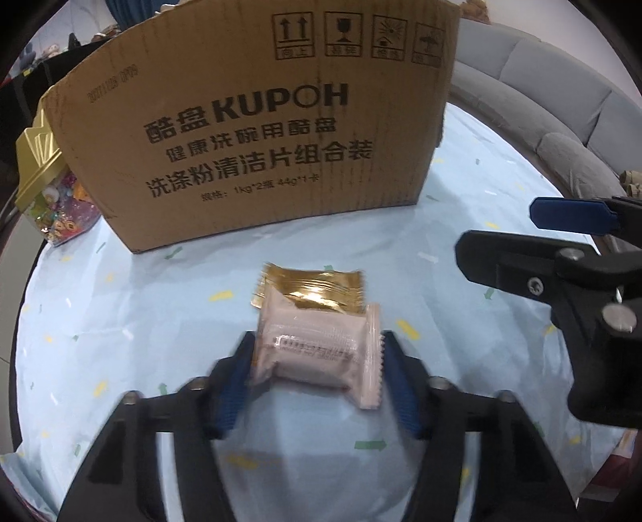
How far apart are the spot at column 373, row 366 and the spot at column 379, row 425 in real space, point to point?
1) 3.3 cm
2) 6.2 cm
1
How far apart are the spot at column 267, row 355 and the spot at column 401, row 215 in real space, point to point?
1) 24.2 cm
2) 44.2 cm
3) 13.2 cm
3
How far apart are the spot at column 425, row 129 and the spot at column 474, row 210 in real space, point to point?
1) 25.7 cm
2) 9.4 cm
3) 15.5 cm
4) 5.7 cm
2
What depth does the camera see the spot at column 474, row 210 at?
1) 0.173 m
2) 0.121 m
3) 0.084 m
1
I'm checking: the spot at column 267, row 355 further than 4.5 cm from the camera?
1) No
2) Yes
2
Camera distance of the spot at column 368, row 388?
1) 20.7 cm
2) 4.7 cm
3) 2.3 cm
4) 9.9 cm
4
